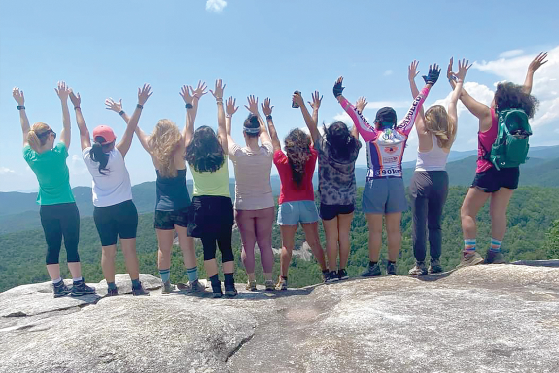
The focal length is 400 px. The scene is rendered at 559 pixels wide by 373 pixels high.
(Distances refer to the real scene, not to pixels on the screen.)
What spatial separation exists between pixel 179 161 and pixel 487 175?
17.9 ft

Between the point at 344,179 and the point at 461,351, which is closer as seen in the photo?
the point at 461,351

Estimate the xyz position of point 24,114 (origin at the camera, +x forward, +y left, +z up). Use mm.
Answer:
(7574, 4854, 1372)

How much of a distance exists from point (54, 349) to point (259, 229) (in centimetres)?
377

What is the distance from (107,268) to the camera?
723 cm

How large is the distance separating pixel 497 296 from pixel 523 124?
123 inches

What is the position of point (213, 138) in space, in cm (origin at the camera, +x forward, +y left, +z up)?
(654, 109, 79)

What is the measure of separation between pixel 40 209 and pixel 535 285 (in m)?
8.40

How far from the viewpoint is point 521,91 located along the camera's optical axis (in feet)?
22.6

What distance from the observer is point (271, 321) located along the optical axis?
5.52m

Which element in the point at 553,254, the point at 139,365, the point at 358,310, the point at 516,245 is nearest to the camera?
the point at 139,365

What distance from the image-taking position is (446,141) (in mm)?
6930

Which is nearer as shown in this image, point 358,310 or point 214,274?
point 358,310

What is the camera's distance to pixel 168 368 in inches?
150

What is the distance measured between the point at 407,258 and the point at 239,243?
25004mm

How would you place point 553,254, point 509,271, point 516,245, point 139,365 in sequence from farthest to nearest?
1. point 516,245
2. point 553,254
3. point 509,271
4. point 139,365

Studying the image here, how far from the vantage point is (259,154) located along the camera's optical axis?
272 inches

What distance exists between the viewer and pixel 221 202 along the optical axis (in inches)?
261

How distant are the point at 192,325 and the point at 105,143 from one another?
3748 mm

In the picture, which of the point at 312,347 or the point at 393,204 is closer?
the point at 312,347

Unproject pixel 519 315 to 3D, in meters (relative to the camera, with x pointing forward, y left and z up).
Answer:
(4.46, -2.70, -1.45)

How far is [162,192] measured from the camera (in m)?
7.12

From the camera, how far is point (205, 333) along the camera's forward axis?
4496 millimetres
